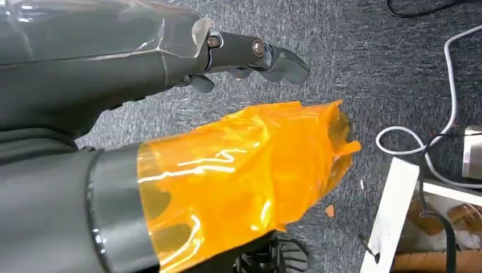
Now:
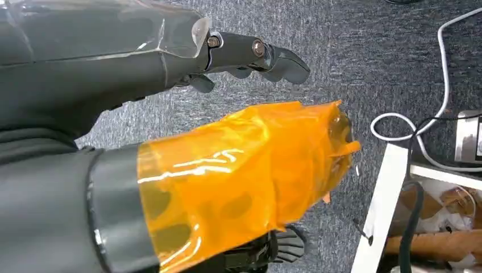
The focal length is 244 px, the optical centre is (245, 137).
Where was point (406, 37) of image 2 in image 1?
[412, 50]
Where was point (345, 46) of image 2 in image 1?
[350, 58]
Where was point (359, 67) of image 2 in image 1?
[364, 80]
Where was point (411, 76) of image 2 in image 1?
[417, 90]
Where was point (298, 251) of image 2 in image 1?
[301, 265]
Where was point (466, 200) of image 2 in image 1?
[474, 217]
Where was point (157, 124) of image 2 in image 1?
[157, 133]
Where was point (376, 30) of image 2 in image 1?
[382, 43]
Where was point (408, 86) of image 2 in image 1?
[414, 100]
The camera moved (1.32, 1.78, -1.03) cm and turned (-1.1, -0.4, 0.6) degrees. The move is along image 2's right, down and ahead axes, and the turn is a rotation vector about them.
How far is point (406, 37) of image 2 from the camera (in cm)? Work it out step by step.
Same point in image 1: (412, 50)
Lens distortion: small
With the camera's turn undone = (412, 50) rotated by (1.1, 0.4, -0.6) degrees = (415, 42)
Disparity in x = 415 - 406 = 9 px, too small to triangulate
Depth by eye ≈ 56.4 cm
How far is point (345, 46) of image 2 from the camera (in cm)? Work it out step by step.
Same point in image 1: (350, 58)
Lens distortion: small
With the camera's turn undone = (350, 58) rotated by (1.1, 0.4, -0.6) degrees = (352, 51)
Disparity in x = 352 - 345 = 7 px, too small to triangulate
Depth by eye ≈ 61.9 cm
